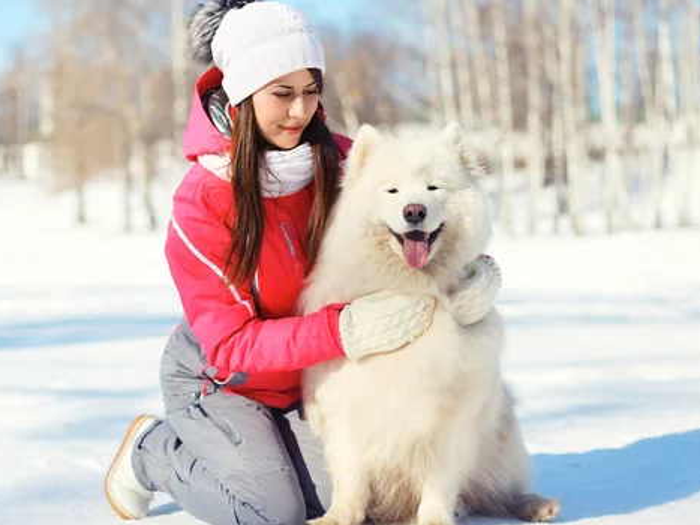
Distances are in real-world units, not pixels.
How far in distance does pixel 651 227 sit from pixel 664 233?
389cm

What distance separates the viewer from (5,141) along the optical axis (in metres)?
45.6

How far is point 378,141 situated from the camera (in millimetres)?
2371

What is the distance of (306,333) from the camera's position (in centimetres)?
222

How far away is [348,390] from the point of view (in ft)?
7.43

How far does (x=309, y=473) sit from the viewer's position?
2.59 meters

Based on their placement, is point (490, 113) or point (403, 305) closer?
point (403, 305)

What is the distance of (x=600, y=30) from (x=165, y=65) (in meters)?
10.6

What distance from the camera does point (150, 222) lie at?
21.0 metres

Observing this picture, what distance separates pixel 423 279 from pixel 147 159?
19.0 meters

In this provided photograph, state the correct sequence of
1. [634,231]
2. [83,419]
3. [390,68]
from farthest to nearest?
[390,68] → [634,231] → [83,419]

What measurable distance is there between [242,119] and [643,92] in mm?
19459

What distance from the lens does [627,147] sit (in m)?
17.2

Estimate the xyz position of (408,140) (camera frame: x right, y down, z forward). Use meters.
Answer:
(0.18, -0.39, 2.44)

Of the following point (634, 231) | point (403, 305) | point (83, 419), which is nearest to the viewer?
point (403, 305)

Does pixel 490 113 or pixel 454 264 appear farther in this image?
pixel 490 113

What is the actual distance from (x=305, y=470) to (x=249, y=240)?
818 millimetres

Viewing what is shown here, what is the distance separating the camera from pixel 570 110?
1628cm

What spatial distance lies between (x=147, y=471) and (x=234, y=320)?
0.63 metres

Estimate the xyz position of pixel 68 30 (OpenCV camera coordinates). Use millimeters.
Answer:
(-7313, -6011, 20321)

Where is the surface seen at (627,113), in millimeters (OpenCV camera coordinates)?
(6192, -3330, 17153)

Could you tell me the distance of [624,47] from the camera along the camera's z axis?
17527 mm

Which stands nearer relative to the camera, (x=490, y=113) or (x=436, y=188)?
(x=436, y=188)
